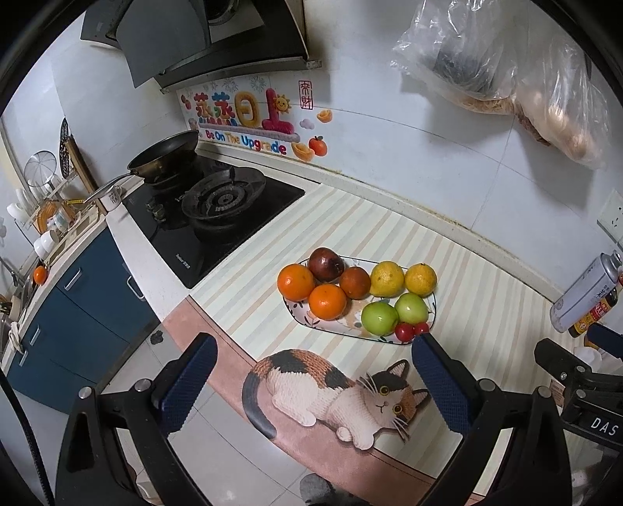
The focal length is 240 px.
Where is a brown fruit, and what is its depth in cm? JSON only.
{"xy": [325, 264], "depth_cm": 41.0}
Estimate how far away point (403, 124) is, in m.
0.413
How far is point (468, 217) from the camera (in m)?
0.456
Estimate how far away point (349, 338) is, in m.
0.393
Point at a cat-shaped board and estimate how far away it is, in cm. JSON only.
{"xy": [308, 389], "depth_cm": 34.4}
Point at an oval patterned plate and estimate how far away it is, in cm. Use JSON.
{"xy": [349, 325], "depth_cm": 39.7}
